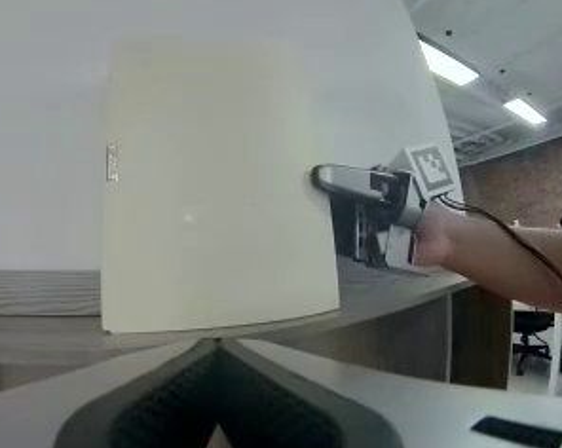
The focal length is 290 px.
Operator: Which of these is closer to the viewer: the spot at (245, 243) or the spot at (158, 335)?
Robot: The spot at (158, 335).
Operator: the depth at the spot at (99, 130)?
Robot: 12.3 inches.
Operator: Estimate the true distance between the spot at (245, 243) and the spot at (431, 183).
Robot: 8.8 inches.
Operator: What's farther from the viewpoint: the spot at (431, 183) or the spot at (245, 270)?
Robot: The spot at (431, 183).
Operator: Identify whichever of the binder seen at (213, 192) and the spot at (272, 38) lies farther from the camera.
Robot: The spot at (272, 38).
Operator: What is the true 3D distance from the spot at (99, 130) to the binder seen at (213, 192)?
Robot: 7.7 inches.
